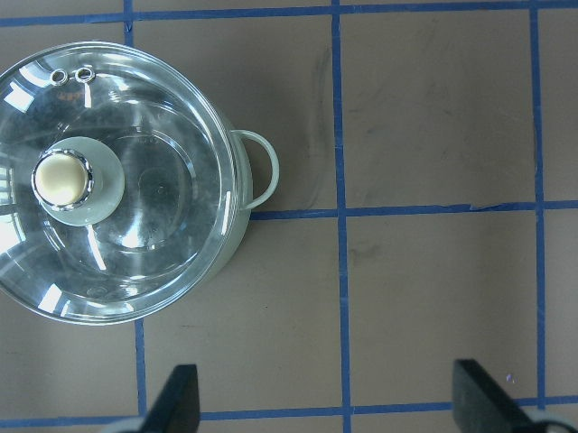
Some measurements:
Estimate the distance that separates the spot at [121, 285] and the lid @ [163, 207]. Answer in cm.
9.0 centimeters
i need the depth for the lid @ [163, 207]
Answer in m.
0.447 meters
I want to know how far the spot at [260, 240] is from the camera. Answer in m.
0.493 meters
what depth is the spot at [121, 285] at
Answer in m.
0.425 meters
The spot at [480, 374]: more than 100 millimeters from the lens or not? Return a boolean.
true
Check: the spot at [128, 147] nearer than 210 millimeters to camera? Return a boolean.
false
